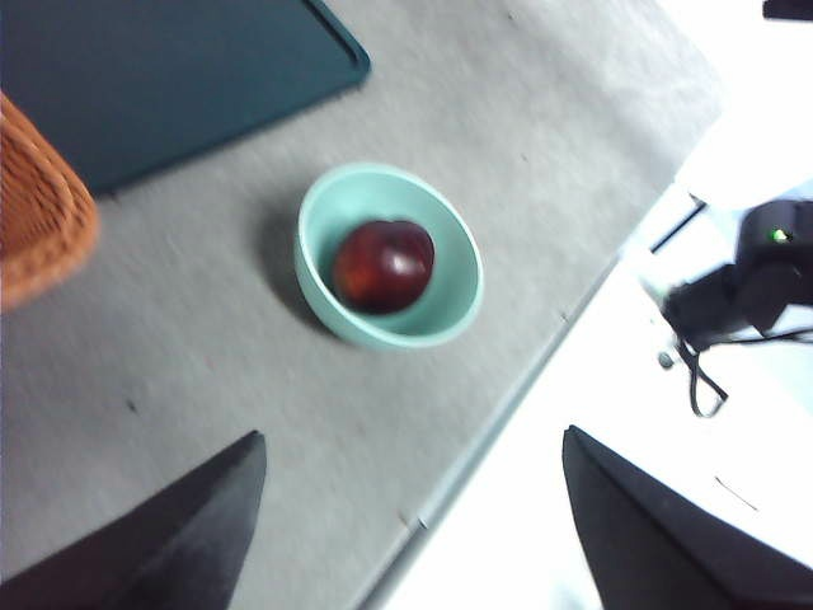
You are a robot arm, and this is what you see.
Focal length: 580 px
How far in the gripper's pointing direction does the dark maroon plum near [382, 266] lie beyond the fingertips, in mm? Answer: ~218 mm.
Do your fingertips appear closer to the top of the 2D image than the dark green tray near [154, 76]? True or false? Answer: False.
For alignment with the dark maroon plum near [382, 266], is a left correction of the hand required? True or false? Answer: True.
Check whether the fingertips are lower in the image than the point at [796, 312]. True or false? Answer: True.
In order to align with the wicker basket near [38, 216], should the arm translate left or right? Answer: Left.
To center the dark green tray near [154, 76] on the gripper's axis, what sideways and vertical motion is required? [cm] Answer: 16.7 cm to the left, 7.8 cm up.
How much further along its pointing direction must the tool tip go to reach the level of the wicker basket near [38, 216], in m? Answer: ~0.147 m.
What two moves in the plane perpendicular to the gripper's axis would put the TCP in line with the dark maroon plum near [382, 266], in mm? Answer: 20 mm to the left, 25 mm down.
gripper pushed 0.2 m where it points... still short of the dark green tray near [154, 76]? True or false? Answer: True.
